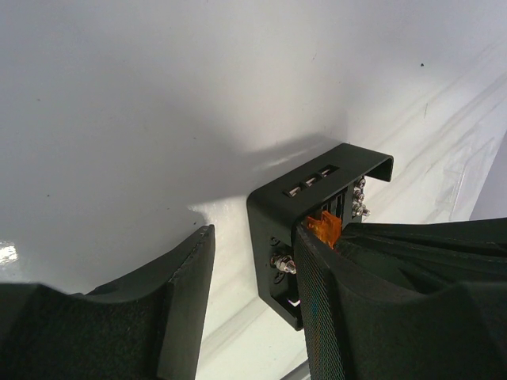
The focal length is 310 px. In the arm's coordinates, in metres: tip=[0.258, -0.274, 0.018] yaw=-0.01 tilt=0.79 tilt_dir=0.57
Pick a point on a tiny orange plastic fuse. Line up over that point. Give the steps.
Tiny orange plastic fuse: pixel (326, 229)
Where the gripper would land: (227, 219)
Gap right in the image ~ 0.039 m
Gap up in the image ~ -0.007 m
Image right, in the arm's axes = (cos(yaw), sin(yaw)) = (cos(-0.01), sin(-0.01)) = (1.000, -0.010)
Image up, in the arm's axes = (-sin(yaw), cos(yaw)) = (0.010, 1.000)
Move = gap right * image right + gap up * image up = 0.039 * (1.000, -0.010) + (-0.007) * (0.010, 1.000) = (0.039, -0.007) m
New position = tip + move = (0.258, -0.274) + (0.039, -0.007) = (0.297, -0.281) m
Distance to move = sqrt(0.039**2 + (-0.007)**2) = 0.040 m
Lined up before the move (within 0.02 m)? 0.040 >= 0.02, so no
